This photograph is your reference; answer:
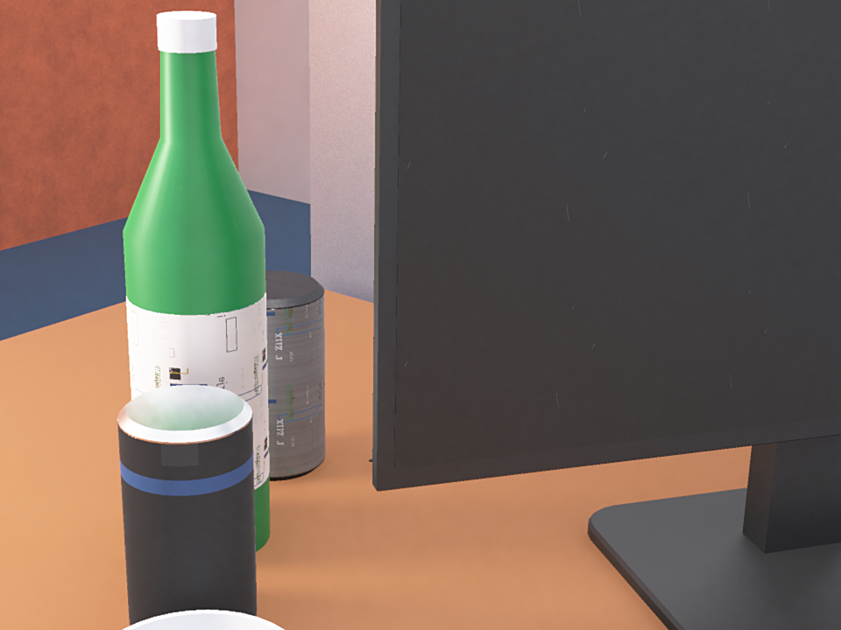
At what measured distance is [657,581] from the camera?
765 millimetres

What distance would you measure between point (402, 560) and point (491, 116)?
28.0 centimetres

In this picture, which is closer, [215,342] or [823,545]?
[215,342]

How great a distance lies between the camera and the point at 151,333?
749mm

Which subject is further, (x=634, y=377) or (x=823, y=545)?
(x=823, y=545)

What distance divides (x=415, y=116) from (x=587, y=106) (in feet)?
0.278

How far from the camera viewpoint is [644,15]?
65.6cm

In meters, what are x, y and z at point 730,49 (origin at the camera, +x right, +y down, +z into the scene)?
(0.149, -0.128, 0.675)

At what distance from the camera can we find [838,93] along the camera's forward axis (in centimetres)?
70.1

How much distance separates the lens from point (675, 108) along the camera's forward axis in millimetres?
676

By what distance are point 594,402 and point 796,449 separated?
0.452ft

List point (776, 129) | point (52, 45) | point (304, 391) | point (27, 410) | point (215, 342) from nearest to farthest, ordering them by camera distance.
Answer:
1. point (776, 129)
2. point (215, 342)
3. point (304, 391)
4. point (27, 410)
5. point (52, 45)

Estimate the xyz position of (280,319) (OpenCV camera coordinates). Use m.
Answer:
(-0.085, 0.003, 0.854)

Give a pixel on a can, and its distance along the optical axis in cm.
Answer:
[187,501], 67.7 cm

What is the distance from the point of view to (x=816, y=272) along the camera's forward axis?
2.401 ft

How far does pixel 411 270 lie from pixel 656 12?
0.166 m

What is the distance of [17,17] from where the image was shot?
3.683 m

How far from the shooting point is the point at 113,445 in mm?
939
